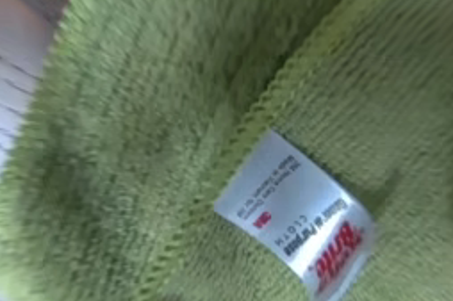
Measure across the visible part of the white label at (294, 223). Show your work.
True size ≈ 3.4 cm
Endpoints: (238, 172), (354, 278)
Size in the image = √((354 - 238)² + (278 - 172)²) = 157 px
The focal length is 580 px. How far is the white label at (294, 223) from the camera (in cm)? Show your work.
Depth = focal length × true size / size in the image = 580 × 3.4 / 157 = 12.6 cm
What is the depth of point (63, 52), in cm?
12.6
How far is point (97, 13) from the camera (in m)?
0.122
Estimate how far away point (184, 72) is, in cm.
12.3
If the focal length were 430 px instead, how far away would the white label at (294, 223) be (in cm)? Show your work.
Depth = focal length × true size / size in the image = 430 × 3.4 / 157 = 9.3 cm
